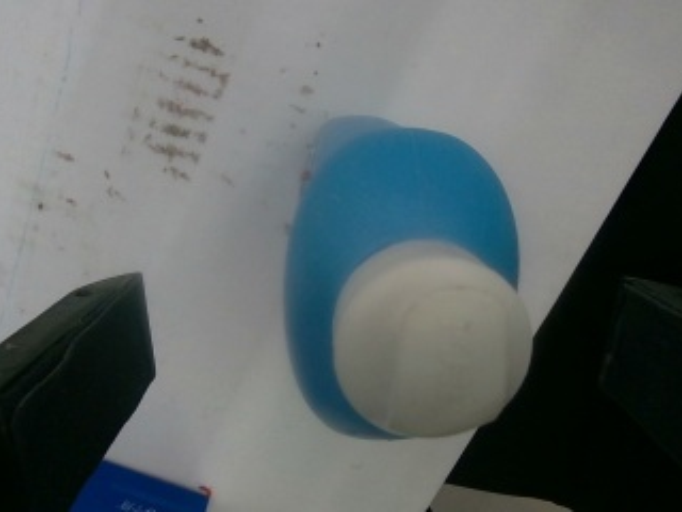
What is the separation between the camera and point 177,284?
26.5cm

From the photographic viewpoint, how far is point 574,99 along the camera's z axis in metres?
0.25

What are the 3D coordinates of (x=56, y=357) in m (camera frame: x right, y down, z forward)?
(-0.041, 0.014, 0.065)

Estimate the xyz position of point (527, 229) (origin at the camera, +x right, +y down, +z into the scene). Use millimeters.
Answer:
(107, -15, 269)

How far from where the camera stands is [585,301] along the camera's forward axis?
0.40 meters

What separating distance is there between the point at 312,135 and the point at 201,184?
0.07 m

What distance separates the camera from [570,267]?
277mm

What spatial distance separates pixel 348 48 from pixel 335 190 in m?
0.17

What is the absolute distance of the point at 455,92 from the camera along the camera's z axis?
245mm

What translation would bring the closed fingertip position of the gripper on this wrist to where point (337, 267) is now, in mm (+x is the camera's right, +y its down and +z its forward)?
(-7, -5, -25)

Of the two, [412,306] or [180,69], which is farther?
[180,69]

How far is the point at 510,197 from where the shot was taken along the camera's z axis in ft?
0.86

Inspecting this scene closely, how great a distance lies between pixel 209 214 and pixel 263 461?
0.17 meters

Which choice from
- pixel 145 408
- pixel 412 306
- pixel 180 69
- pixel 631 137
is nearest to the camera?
pixel 412 306

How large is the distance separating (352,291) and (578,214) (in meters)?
0.23

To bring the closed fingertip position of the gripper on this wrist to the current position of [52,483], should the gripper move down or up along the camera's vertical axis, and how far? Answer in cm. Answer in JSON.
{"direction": "down", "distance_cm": 2.5}

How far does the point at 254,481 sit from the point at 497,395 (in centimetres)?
28.0

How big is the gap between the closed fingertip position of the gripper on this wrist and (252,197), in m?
0.16

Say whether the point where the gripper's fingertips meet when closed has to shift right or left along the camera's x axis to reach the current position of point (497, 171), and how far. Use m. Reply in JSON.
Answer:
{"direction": "right", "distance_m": 0.080}

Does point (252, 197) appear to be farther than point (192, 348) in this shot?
No

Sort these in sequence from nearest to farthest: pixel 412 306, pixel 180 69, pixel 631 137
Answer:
pixel 412 306 → pixel 180 69 → pixel 631 137

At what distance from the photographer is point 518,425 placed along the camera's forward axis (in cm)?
45.0

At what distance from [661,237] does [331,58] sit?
31.2 cm

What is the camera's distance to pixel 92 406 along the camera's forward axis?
0.07 meters

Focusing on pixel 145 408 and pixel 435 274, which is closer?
pixel 435 274

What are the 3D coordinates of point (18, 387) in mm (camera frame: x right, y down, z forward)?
(-41, 17, 57)

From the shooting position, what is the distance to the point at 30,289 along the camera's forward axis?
0.26 m
